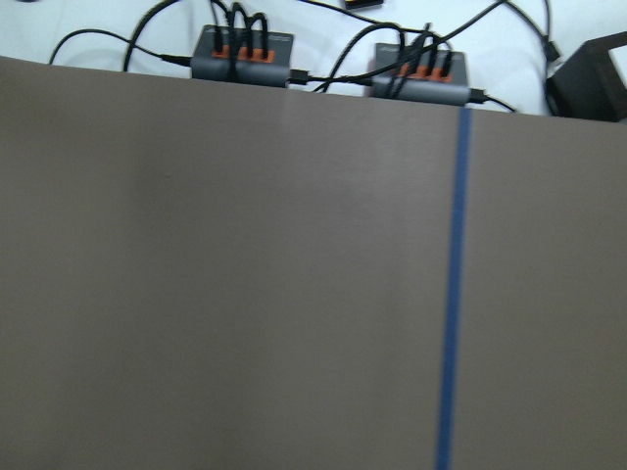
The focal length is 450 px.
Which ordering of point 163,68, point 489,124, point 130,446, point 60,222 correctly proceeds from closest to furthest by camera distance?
point 130,446, point 60,222, point 489,124, point 163,68

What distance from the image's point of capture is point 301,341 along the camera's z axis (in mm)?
308

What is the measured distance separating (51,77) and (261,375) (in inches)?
10.71

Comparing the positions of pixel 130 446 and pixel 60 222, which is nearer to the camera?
pixel 130 446

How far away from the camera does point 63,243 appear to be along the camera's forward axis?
0.316m

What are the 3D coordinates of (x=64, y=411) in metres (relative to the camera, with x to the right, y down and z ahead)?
(-0.162, 0.116, 0.293)

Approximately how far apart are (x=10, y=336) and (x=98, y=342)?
0.059 metres

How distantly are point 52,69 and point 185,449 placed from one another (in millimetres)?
294

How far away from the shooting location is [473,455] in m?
0.298

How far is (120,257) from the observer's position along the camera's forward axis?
316 mm

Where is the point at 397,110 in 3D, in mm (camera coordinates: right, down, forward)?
(64, -95, 350)

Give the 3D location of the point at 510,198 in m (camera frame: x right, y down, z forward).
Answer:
(0.146, -0.026, 0.338)

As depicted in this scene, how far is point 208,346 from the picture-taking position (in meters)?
0.305

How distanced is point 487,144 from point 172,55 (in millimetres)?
328

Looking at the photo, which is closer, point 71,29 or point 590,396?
point 590,396

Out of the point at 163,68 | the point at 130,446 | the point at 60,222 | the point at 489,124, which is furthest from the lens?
the point at 163,68

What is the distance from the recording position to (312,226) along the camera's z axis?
0.327m

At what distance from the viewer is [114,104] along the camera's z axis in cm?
34.1

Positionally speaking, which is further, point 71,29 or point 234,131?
point 71,29

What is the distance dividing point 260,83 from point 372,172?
16.6 cm

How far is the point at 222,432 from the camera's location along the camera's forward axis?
0.293 m

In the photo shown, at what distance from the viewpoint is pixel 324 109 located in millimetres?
348

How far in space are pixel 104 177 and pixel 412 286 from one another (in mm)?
235
